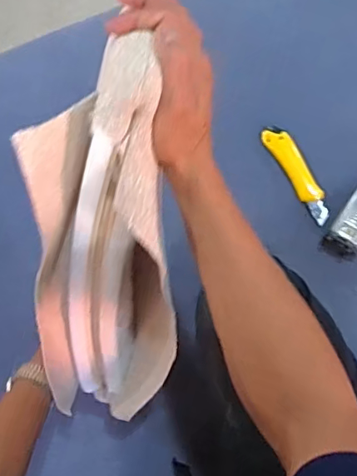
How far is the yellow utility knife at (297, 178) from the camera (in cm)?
77.3
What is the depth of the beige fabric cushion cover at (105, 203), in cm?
47.5
